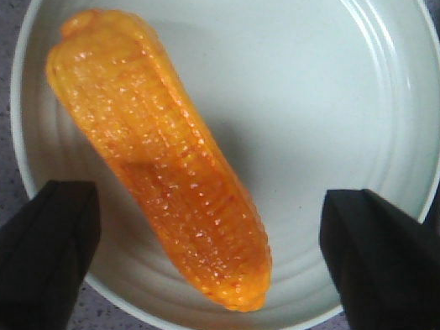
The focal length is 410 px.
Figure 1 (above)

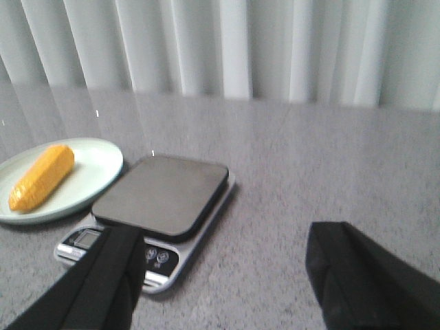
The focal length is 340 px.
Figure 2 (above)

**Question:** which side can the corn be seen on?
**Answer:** left

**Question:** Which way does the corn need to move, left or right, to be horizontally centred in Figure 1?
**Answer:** right

